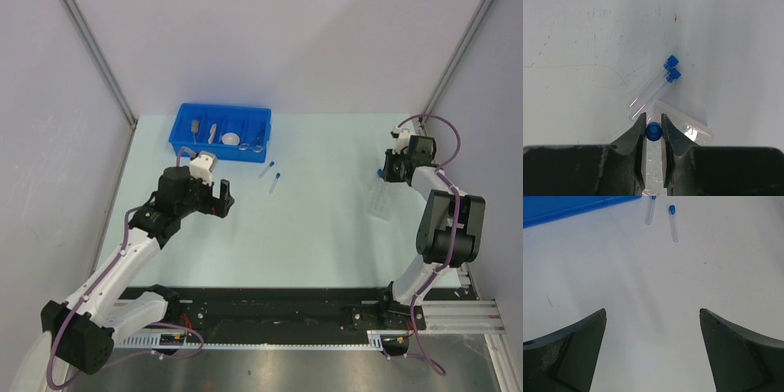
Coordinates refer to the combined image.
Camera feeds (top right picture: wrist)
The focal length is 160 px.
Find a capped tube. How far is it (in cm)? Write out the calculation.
Position in the image: (653, 131)
Endpoints: (654, 121), (654, 141)
Apparent span = 141 − 121 = 20 px
True span ≈ 1.5 cm
Depth = focal length × true span / apparent span = 160 × 1.5 / 20 = 12.0 cm
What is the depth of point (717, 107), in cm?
20.0
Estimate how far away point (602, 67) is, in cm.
21.0
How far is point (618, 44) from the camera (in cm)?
20.5
